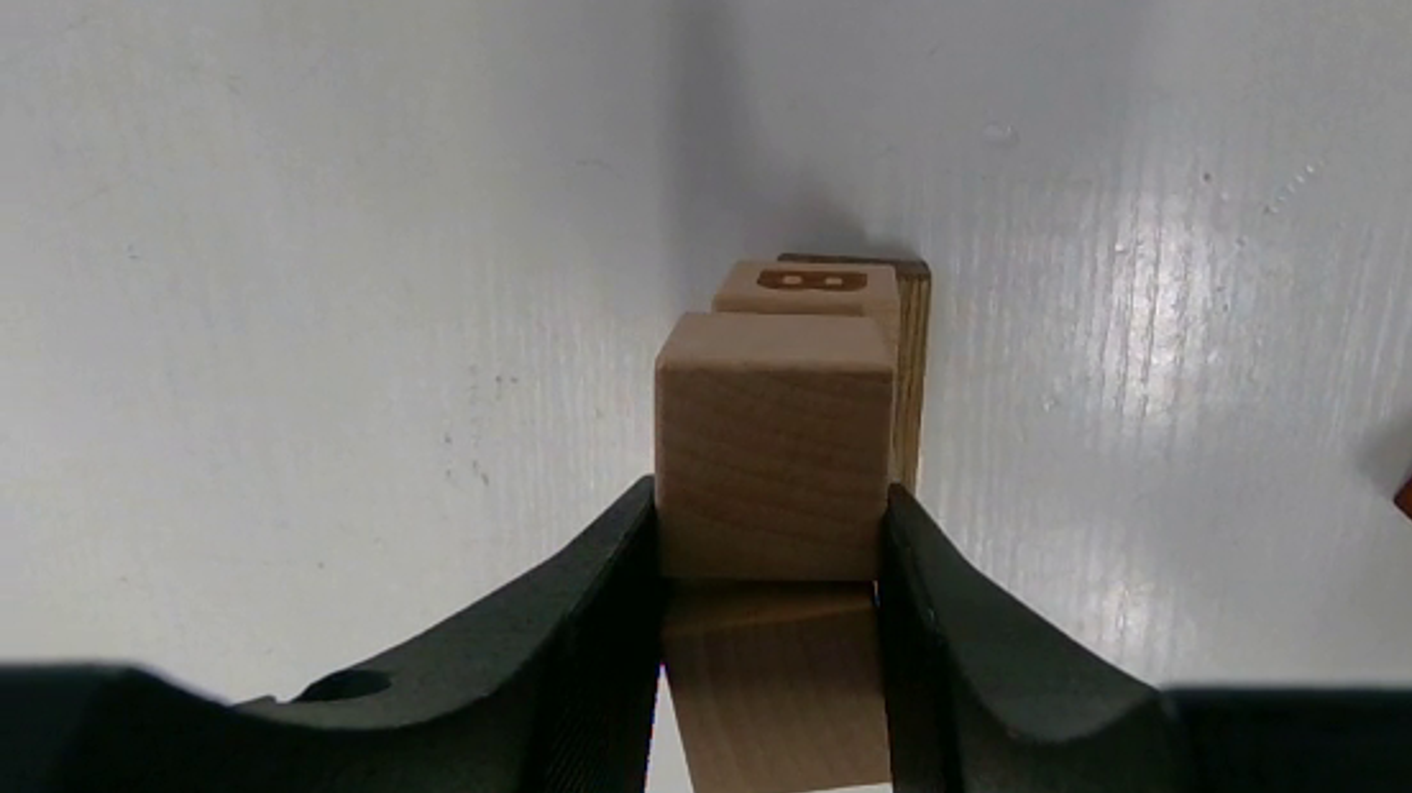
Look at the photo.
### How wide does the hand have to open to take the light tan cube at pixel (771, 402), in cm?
About 2.9 centimeters

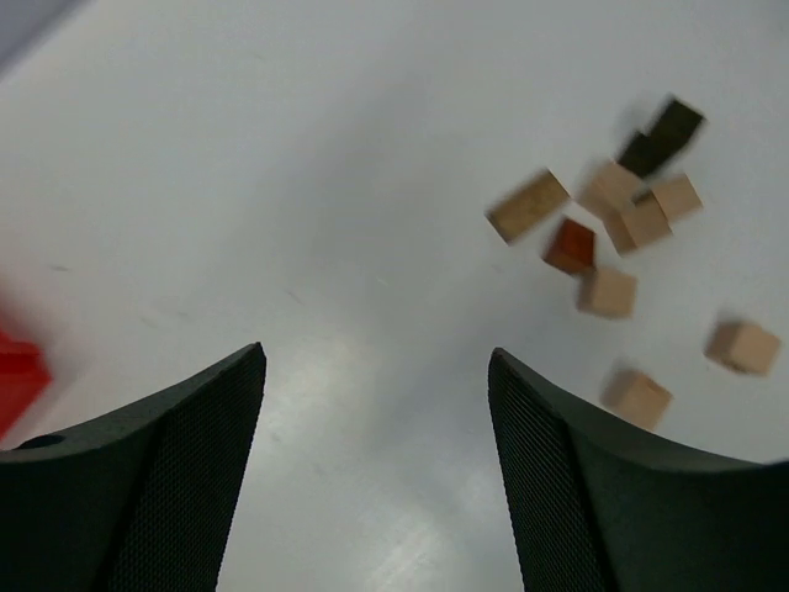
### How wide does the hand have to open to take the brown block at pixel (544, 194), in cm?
About 3.0 centimeters

